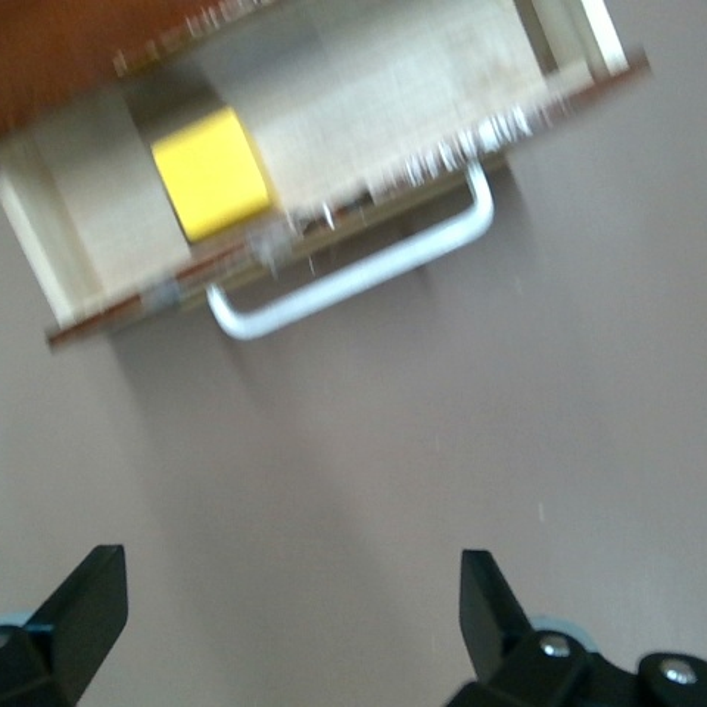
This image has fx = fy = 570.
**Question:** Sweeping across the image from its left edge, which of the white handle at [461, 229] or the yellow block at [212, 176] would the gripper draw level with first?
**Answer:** the yellow block

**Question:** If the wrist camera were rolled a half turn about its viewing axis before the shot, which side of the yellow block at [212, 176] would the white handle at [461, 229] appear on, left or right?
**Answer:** left

